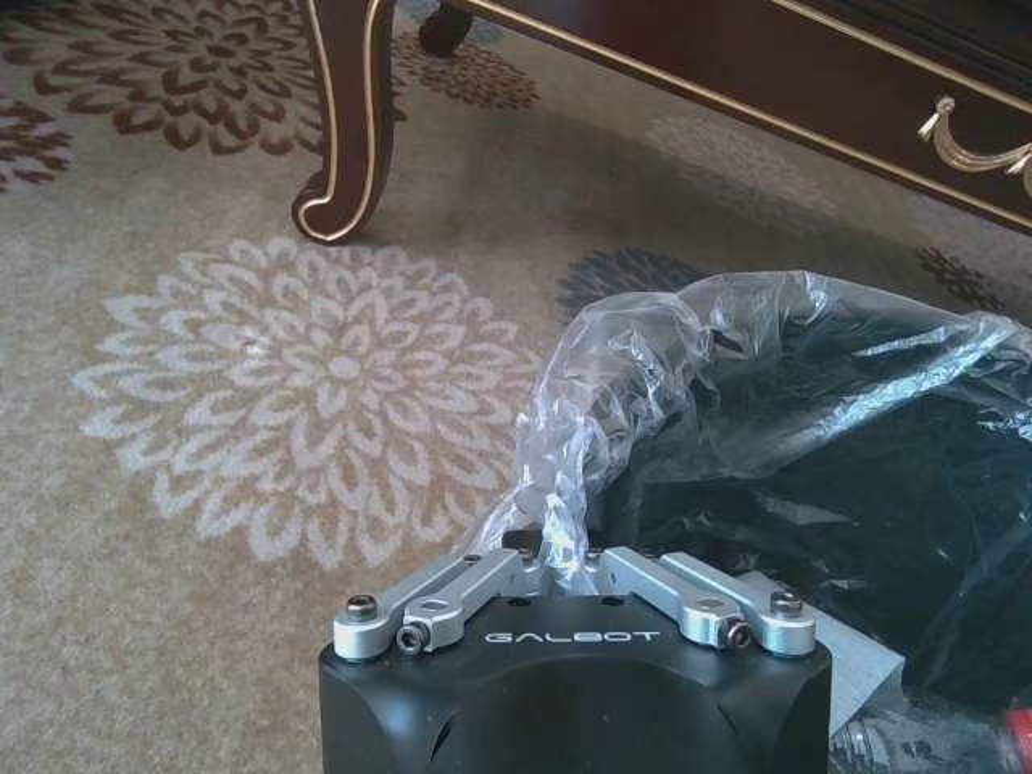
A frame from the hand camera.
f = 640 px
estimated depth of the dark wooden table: 59.1 centimetres.
